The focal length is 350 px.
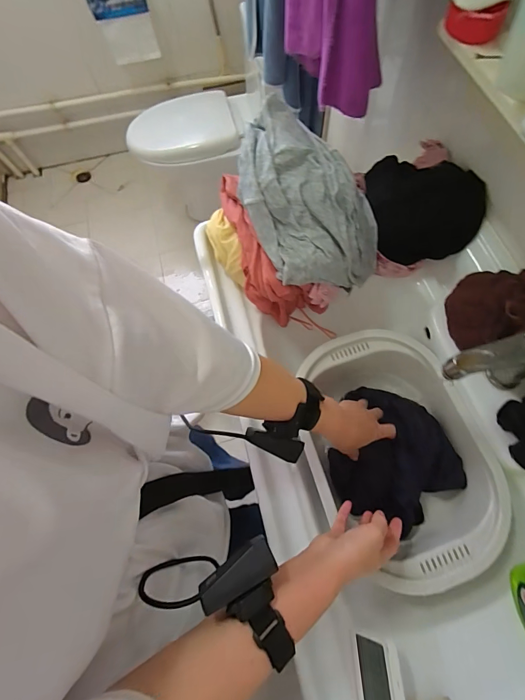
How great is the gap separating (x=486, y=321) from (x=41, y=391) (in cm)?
51.5

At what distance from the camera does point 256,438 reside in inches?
17.41

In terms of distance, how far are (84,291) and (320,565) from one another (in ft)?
1.073

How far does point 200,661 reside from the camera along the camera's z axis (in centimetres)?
30.5

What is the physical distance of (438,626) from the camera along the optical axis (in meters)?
0.439

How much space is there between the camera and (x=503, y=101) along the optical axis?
336 millimetres

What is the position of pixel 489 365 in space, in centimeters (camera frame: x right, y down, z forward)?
(27.2, 1.8, 39.4)

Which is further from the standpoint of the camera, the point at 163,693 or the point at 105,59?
the point at 105,59

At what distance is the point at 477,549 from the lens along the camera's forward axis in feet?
1.453

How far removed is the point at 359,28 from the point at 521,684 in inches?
31.67

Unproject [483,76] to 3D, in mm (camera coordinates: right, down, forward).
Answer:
(252, -310, 360)

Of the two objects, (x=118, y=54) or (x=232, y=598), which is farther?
(x=118, y=54)

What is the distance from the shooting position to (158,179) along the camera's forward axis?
5.491ft

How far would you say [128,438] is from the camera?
296mm

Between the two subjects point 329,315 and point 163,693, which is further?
point 329,315

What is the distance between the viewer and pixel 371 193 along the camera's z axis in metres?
0.561

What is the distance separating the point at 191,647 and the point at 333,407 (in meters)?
0.263

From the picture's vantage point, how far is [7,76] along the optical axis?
4.878ft

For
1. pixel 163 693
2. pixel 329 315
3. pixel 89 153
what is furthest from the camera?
pixel 89 153

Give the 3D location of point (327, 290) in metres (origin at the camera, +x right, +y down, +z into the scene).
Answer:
(0.107, -0.094, 0.543)

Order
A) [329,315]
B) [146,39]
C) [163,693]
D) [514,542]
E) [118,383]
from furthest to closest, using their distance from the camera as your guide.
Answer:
[146,39]
[329,315]
[514,542]
[163,693]
[118,383]

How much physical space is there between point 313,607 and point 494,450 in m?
0.323

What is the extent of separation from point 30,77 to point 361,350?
1.799 m
